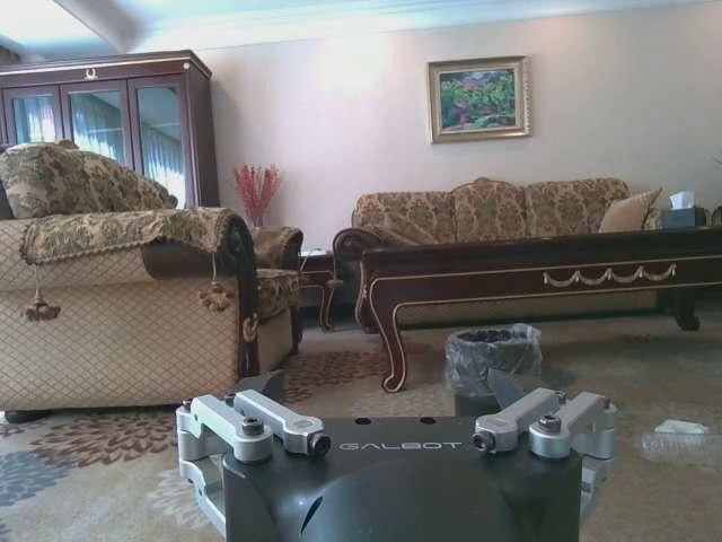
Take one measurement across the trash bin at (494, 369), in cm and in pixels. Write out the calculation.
True size ≈ 21.9 cm
Edge pixels: (446, 375), (540, 364)
Apparent size = √((540 - 446)² + (375 - 364)²) = 95 px
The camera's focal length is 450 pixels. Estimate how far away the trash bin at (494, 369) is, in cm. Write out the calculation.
Depth = focal length × true size / apparent size = 450 × 21.9 / 95 = 103.7 cm
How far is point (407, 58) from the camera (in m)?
3.50
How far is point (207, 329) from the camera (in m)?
1.38
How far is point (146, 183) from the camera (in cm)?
202.1
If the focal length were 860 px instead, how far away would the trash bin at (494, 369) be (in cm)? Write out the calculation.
Depth = focal length × true size / apparent size = 860 × 21.9 / 95 = 198.3 cm
